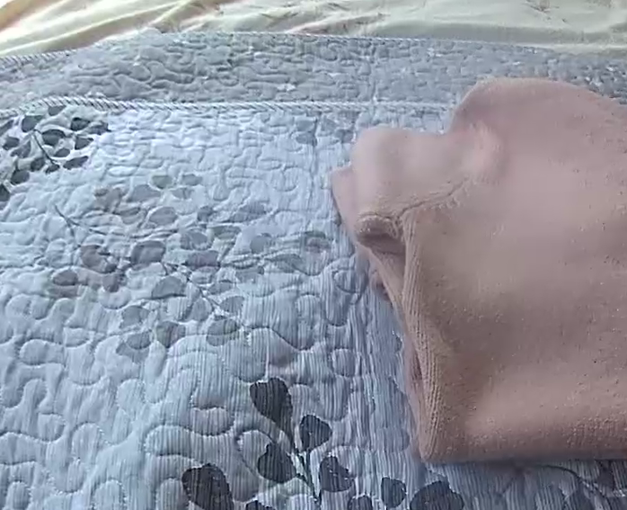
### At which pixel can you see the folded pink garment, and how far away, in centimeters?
(551, 287), 28.8cm

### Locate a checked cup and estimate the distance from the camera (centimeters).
No checked cup in view, so I can't say.

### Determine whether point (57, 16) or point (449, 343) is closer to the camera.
Of point (57, 16) and point (449, 343), the lower depth value goes to point (449, 343).

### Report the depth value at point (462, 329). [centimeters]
The z-distance from the camera to point (462, 329) is 27.4cm.

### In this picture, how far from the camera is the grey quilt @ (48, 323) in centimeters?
The camera sees the grey quilt @ (48, 323) at a depth of 34.1cm.

